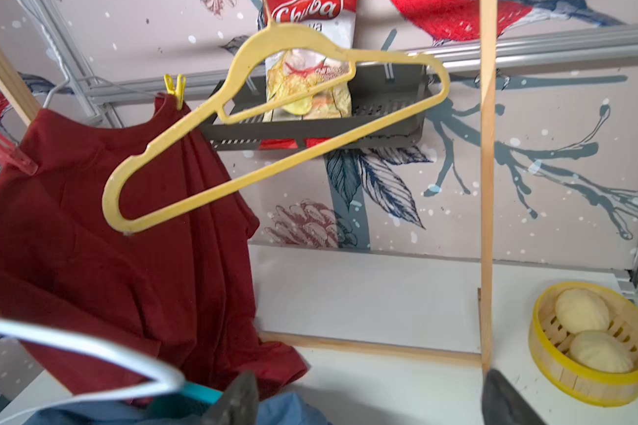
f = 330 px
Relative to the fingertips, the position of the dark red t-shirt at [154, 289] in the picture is higher.
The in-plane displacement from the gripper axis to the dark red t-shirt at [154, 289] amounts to 27 cm to the left and 19 cm down.
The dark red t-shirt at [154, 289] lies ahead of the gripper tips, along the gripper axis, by 25 cm.
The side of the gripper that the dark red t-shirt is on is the left.
